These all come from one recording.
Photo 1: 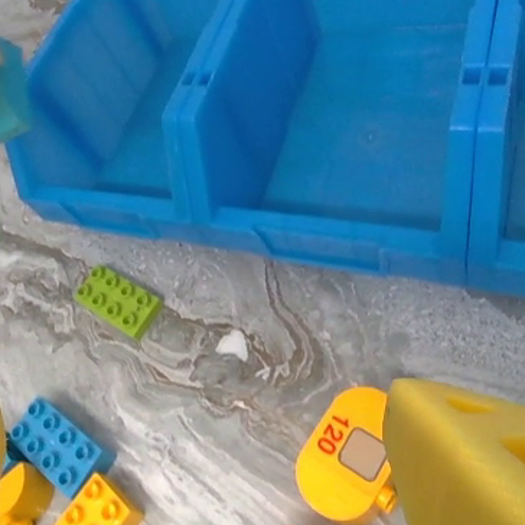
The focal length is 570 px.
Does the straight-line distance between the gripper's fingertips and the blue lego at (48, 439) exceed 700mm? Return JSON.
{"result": false}
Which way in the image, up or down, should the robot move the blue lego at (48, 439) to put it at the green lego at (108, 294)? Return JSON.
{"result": "up"}
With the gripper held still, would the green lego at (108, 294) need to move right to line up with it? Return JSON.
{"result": true}
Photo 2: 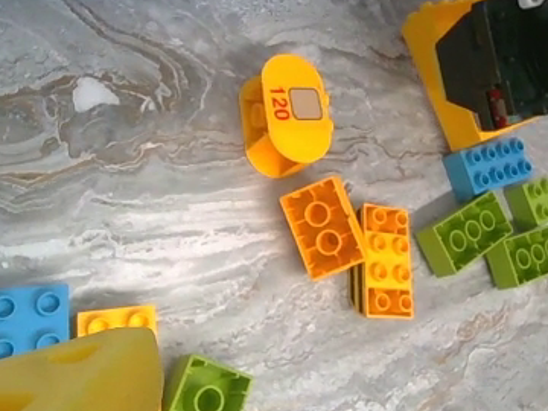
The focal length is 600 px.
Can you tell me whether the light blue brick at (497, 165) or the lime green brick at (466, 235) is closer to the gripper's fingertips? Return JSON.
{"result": "lime green brick"}
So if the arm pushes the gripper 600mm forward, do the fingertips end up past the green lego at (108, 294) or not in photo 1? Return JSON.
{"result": true}
